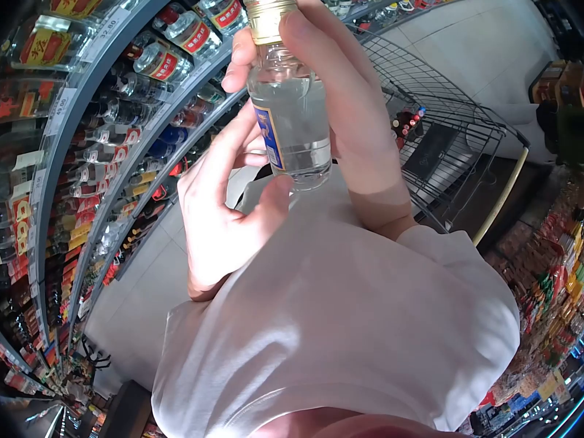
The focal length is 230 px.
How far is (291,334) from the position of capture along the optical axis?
18.4 cm

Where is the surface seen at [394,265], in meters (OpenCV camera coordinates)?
(0.109, 0.049, 0.217)

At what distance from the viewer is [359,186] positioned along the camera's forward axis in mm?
255

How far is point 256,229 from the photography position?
0.544ft

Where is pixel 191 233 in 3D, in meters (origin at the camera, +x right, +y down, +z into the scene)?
(-0.086, 0.013, 0.179)

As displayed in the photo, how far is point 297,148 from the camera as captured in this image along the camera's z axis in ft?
0.54

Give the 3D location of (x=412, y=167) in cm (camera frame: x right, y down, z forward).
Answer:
(48.6, -21.2, 80.0)

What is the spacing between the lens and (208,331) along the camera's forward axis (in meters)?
0.23

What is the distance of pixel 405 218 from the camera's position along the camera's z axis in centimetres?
34.3

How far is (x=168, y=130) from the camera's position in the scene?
2.301ft

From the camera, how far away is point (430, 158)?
2.389 ft

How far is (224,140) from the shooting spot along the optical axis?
0.476 feet
